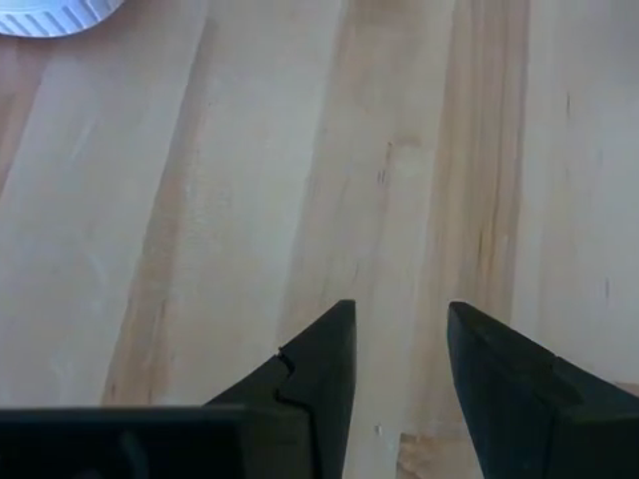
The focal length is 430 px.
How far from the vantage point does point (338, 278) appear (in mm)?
153

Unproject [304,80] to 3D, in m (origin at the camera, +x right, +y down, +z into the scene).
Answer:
(-0.005, -0.061, 0.167)

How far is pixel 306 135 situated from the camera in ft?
0.533

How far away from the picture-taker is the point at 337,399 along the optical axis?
7.4 centimetres

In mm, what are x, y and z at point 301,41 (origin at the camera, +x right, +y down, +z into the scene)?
(-7, -77, 170)

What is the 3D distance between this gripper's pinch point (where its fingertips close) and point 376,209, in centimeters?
6.0

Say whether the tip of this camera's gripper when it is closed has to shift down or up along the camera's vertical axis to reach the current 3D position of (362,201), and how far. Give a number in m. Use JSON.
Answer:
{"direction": "up", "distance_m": 0.034}

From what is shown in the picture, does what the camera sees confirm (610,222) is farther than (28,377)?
Yes

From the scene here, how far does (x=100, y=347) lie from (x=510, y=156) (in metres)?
0.161

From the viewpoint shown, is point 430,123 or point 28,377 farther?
point 430,123

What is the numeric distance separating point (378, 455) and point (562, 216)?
11.6 centimetres

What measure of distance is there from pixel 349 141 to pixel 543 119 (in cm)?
8.4

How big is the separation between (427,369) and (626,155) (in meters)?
0.127

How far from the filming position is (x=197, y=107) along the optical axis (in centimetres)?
16.0

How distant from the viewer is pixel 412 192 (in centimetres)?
16.2

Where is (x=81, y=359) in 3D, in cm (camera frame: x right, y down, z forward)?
(-7.0, 3.6, 13.5)

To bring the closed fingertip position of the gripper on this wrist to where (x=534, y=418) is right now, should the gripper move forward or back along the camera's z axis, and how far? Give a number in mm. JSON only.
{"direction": "back", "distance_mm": 47}

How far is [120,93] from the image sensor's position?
15.8 centimetres

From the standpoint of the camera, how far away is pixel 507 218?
163 mm

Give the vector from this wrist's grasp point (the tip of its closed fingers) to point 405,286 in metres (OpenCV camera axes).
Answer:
(0.010, -0.003, 0.047)

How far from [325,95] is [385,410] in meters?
0.118

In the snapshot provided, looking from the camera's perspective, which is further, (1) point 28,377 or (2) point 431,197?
(2) point 431,197

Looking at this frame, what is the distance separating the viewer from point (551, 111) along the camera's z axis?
173 mm

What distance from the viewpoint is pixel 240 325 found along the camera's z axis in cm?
14.3

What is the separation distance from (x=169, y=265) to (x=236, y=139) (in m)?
0.050
